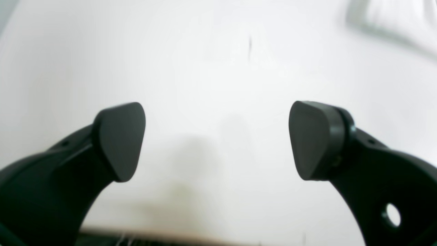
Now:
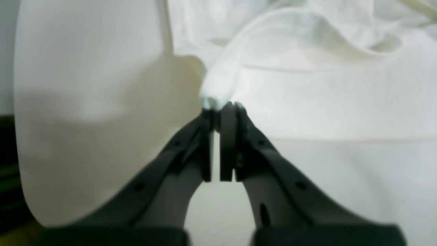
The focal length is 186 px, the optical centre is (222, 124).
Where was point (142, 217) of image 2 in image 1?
on the gripper
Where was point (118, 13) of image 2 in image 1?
[68, 18]
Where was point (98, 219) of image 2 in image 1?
on the gripper
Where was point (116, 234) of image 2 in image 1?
on the gripper
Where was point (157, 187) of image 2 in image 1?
on the gripper
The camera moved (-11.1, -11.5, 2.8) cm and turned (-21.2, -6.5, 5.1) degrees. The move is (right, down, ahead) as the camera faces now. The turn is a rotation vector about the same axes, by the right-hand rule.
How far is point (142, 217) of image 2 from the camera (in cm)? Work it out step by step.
Same point in image 1: it moves with the camera, so can't triangulate
Depth ~ 5.2 cm
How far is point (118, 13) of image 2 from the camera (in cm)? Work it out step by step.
Same point in image 1: (68, 18)
Lens distortion: small
With the camera's turn undone = (68, 18) rotated by (21.2, 6.5, -5.1) degrees = (45, -65)
Disparity in y = -65 - 13 = -78 px
Pixels from centre = -65 - 124 = -189 px
Depth = (focal length * move down - pixels from centre * move ahead) / disparity = (186 * (-11.5) - (-189) * 2.8) / (-78) = (-2139 - (-529.2)) / (-78) = -1609.8 / (-78) = 20.6 cm
